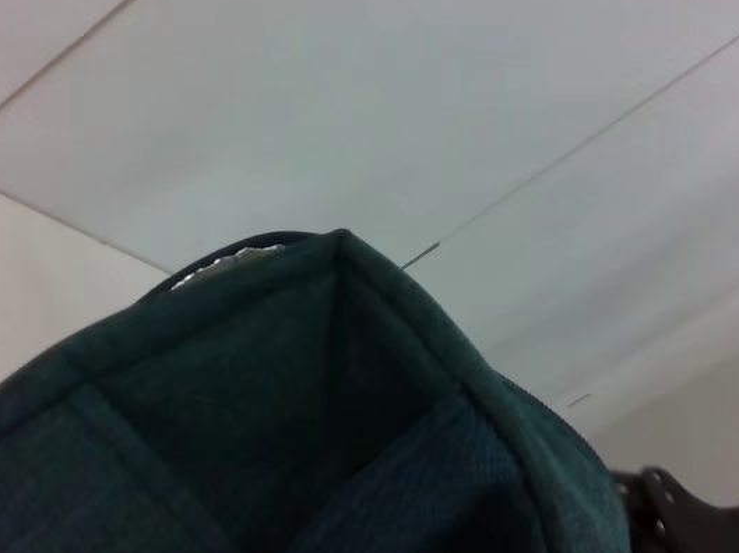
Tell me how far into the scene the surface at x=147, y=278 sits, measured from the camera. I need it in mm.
552 millimetres
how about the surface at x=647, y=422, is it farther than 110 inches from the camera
no
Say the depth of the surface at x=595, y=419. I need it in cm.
146.1 centimetres
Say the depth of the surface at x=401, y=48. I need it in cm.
49.2 centimetres
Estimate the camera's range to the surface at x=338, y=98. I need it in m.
0.504 metres
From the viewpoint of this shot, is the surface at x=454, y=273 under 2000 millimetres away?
yes
